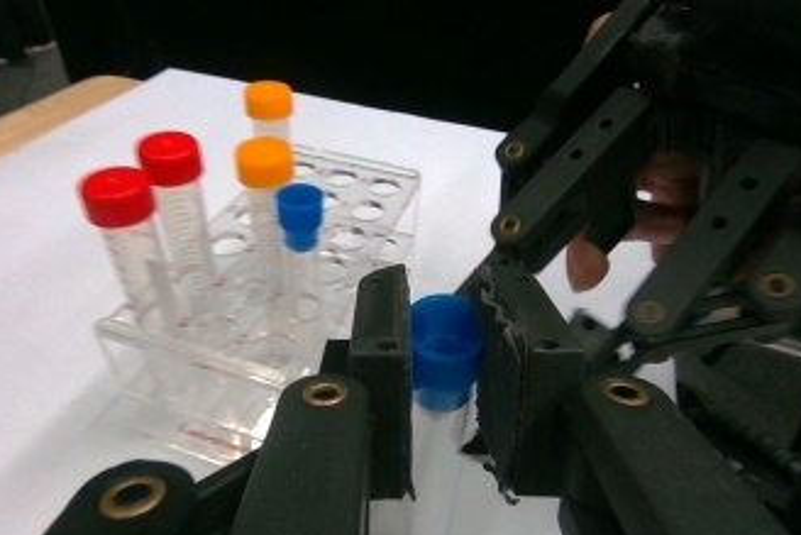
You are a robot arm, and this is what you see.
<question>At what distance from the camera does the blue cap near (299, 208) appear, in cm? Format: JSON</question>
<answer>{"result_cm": 17.5}</answer>
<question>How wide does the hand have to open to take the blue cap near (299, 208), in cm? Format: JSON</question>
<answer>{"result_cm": 1.4}</answer>
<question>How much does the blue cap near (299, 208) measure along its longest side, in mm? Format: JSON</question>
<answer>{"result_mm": 24}</answer>
